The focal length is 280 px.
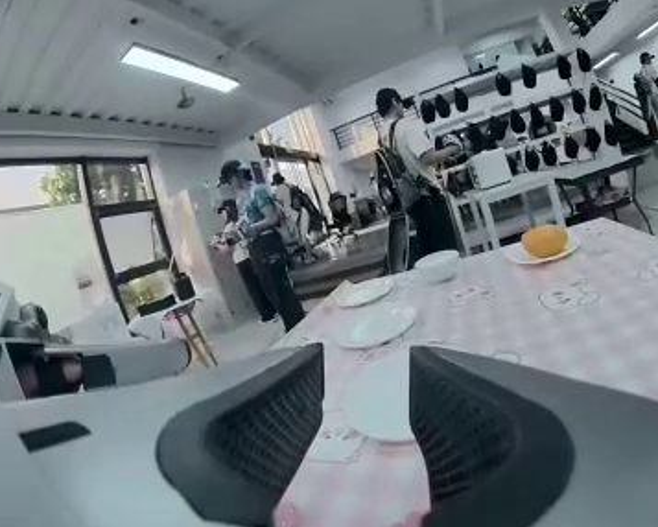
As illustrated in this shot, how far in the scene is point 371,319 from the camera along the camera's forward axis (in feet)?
1.757

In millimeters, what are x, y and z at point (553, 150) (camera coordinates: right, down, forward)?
(2273, -1072, 2125)

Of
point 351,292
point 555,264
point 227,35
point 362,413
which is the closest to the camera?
point 362,413

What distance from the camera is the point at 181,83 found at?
2.611 m

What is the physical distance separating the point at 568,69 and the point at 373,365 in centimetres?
349.2

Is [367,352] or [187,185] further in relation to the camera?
[187,185]

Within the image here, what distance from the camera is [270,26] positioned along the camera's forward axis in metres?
1.993

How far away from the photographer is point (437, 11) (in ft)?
6.895

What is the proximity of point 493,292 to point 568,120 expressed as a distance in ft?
10.612

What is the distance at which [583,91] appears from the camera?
1837mm

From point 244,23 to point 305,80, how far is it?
148.0cm

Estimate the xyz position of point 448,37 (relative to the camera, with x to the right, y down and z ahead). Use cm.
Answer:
(151.3, -287.5, 263.9)

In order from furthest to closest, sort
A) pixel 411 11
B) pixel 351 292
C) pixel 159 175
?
pixel 159 175, pixel 411 11, pixel 351 292

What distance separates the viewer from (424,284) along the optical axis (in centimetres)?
61.2

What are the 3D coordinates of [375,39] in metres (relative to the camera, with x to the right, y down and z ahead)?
(0.536, -2.825, 2.792)

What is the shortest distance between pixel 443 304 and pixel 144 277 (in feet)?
12.972

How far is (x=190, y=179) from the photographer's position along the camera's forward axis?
3.879m

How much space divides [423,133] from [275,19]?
1842 millimetres

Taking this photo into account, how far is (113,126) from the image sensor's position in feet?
9.054

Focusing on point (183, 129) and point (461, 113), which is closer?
point (461, 113)

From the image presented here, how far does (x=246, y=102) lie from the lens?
3523 millimetres

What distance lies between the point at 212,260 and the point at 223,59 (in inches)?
93.17
